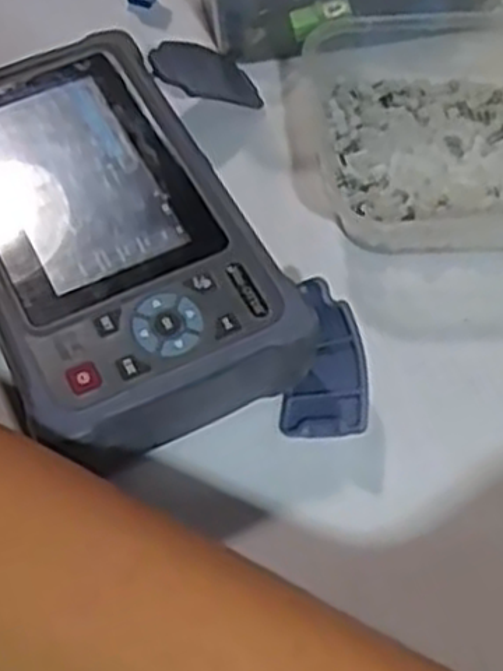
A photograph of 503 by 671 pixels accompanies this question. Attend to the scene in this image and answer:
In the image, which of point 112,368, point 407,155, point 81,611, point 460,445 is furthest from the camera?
point 407,155

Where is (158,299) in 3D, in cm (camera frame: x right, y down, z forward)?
(-3.3, -1.3, 34.8)

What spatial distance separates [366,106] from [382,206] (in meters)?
0.055

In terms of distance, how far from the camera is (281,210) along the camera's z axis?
0.431m

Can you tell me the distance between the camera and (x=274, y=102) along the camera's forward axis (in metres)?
0.459

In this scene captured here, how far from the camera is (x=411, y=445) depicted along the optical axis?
1.249 ft

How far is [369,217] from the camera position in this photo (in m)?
0.421

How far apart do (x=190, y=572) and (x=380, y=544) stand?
12.5cm

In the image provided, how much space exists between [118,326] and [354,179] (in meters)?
0.142

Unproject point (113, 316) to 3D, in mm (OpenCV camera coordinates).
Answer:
(-49, -7, 346)

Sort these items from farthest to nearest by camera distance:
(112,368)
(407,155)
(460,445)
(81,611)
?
(407,155) > (460,445) > (112,368) > (81,611)

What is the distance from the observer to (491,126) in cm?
45.5

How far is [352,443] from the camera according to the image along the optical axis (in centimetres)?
37.7

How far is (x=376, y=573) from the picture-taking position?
0.360 metres

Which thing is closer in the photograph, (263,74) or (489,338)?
(489,338)

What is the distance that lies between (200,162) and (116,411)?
112mm

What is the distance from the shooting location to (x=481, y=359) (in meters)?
0.403

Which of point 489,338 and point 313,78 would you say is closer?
point 489,338

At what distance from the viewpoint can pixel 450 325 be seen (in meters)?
0.410

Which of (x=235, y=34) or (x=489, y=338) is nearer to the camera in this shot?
(x=489, y=338)

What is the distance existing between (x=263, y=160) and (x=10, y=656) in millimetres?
258

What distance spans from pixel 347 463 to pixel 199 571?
128 millimetres

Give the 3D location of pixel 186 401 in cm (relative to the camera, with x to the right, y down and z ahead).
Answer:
(-2.3, 2.3, 34.7)
